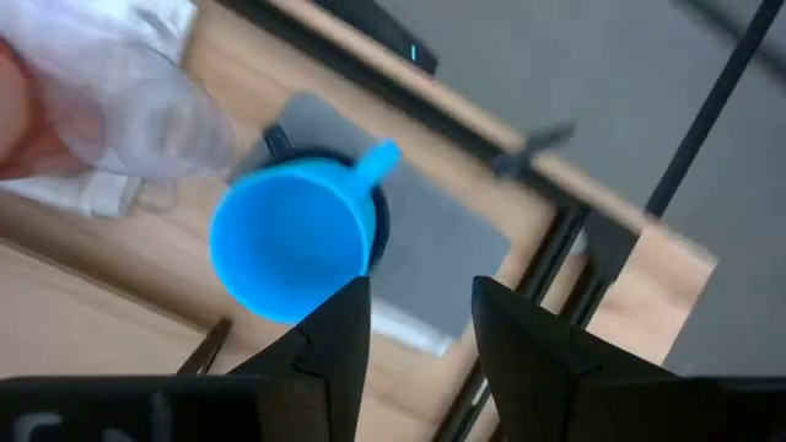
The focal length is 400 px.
If this shot were displayed unmirrored, unlike a selfie preview, is the bright blue mug at 292,236 on the right or left of the orange cup at 26,117?
right
Which way, right or left, should a helper shove the orange cup at 26,117, as seen by the camera, so the gap between it and the gripper grows?
left
If this image loads line by line from the bottom up, which of the bright blue mug at 292,236 or the orange cup at 26,117 appears on screen first?
the bright blue mug
Sweeping your gaze down the frame from its upper edge, which would you notice first, the orange cup at 26,117 or the bright blue mug at 292,236?
the orange cup
